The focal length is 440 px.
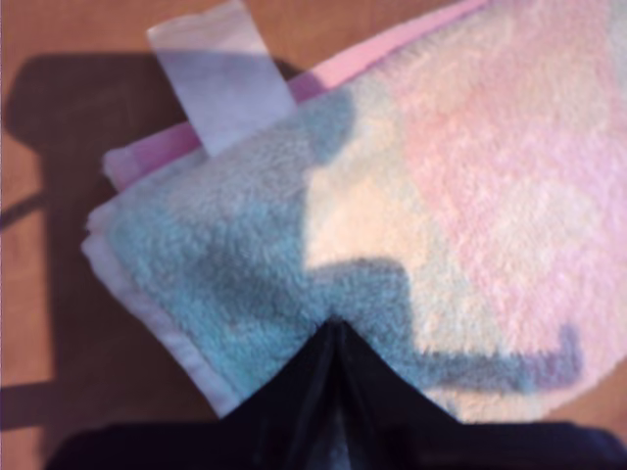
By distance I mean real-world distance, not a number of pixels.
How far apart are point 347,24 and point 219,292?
0.093 metres

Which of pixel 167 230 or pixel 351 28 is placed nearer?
pixel 167 230

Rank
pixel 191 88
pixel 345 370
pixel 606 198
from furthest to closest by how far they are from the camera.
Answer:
pixel 606 198 → pixel 191 88 → pixel 345 370

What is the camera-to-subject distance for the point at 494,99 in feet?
0.490

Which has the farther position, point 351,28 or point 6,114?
point 351,28

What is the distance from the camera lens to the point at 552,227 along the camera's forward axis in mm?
149

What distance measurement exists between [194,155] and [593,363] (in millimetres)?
142

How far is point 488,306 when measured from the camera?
139mm

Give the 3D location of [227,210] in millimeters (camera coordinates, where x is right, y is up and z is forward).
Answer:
(-26, 8, 123)

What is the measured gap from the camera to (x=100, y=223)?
122 millimetres

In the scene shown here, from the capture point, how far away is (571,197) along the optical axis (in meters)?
0.152

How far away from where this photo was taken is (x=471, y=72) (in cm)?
14.7

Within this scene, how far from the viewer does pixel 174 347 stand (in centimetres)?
12.2

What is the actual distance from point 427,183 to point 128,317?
0.323ft

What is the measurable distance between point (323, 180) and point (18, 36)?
0.305 ft

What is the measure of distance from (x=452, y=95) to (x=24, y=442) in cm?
16.1

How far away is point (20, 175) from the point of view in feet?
0.396

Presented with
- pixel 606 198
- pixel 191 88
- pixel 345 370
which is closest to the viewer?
pixel 345 370

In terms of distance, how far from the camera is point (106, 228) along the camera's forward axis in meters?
0.120

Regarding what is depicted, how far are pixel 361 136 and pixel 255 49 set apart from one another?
4.0cm

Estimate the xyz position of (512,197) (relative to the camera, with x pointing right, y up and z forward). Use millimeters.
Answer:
(64, 14, 147)

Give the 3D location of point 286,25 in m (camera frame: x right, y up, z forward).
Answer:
(-0.011, 0.067, 0.140)
